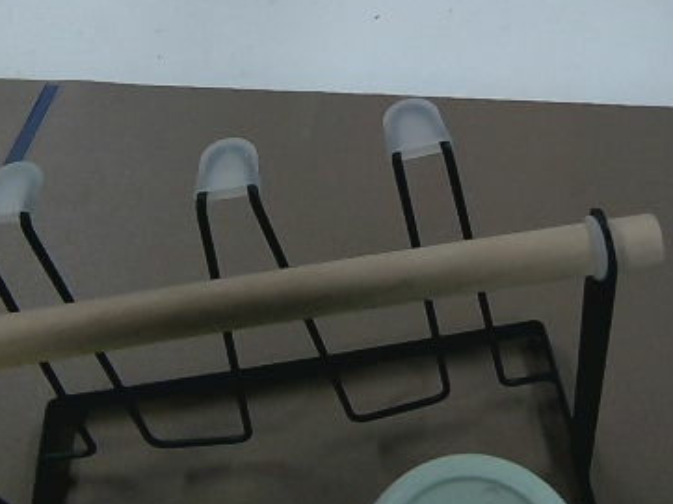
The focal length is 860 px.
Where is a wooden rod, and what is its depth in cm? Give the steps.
Pixel: (532, 257)
Edges: (201, 282), (209, 332)
Size in pixels = √((209 - 201)² + (332 - 282)²) = 51 px
Physical size ≈ 1.3 cm
Depth = focal length · physical size / size in pixels = 860 · 1.3 / 51 = 21.9 cm
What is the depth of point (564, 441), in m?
0.369
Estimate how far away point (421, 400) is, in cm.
37.9
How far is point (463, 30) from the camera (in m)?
0.684
